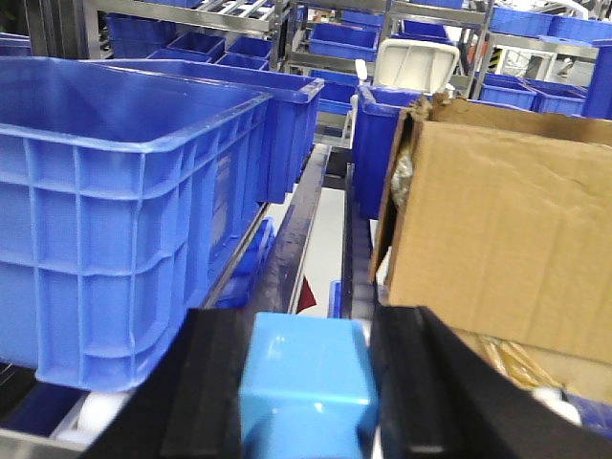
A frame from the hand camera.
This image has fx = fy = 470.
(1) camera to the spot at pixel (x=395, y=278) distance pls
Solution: The depth is 37.3 cm.
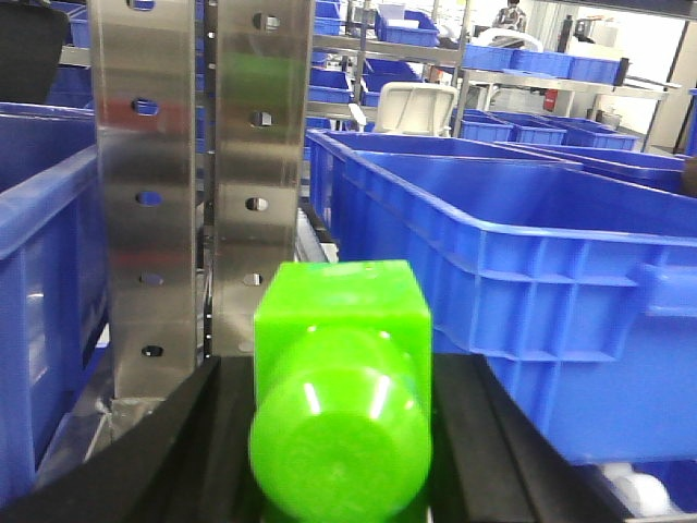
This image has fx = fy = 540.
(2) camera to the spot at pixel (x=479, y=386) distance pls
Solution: The depth is 9.7 cm.
